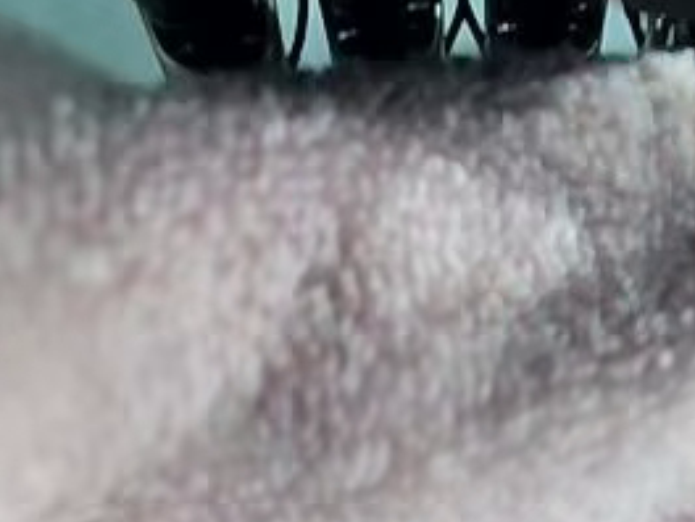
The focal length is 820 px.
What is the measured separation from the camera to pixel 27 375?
0.124 meters

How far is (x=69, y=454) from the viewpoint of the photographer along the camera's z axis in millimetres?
124

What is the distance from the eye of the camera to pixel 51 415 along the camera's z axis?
0.124 meters

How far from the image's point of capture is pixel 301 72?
12.4 cm

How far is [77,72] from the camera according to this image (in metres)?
0.132

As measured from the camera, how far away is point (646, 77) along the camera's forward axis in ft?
0.343

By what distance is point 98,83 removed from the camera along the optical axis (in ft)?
0.426

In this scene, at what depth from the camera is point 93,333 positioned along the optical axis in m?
0.123

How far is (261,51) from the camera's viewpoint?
0.406 feet
